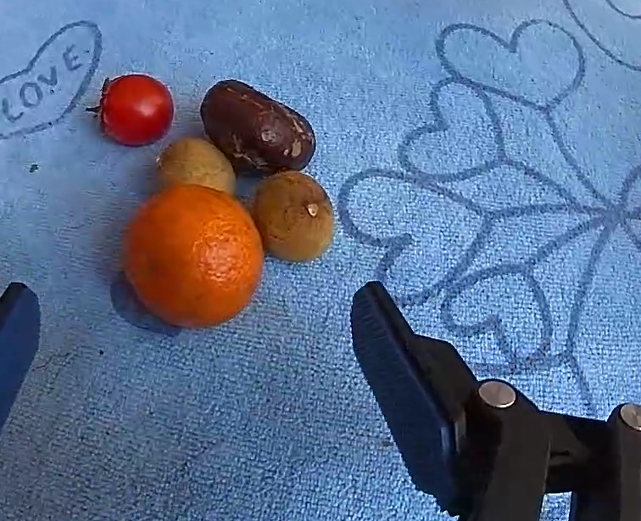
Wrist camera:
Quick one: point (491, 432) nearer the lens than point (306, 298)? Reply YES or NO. YES
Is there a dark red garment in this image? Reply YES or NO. NO
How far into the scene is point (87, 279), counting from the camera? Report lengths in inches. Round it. 6in
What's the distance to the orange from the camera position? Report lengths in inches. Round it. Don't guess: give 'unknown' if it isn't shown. 5in
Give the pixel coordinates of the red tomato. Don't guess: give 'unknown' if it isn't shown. (136, 109)
